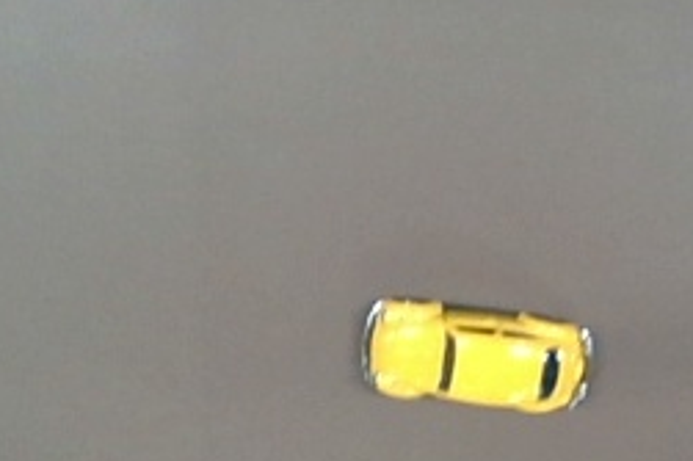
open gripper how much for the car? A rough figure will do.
That'd be about 4 centimeters.

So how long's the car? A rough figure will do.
Maybe 11 centimeters.

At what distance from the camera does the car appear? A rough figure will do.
The depth is 51 centimeters.

